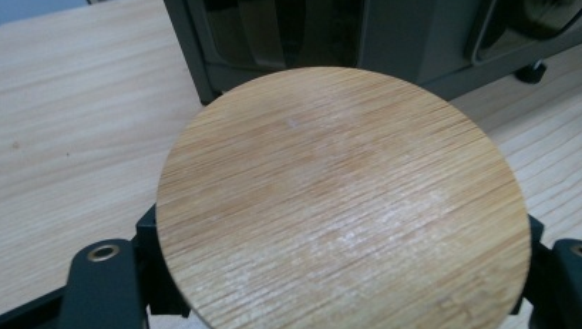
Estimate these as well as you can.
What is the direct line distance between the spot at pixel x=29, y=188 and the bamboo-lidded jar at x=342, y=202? about 199 mm
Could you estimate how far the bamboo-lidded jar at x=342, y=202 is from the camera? about 55 mm
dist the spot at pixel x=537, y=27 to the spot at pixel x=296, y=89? about 150 mm
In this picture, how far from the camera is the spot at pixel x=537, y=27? about 149 mm
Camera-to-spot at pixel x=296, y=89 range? about 69 mm
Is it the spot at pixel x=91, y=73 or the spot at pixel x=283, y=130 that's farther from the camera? the spot at pixel x=91, y=73
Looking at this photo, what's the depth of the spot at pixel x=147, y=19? about 308 mm
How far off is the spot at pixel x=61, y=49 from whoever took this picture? about 276 mm
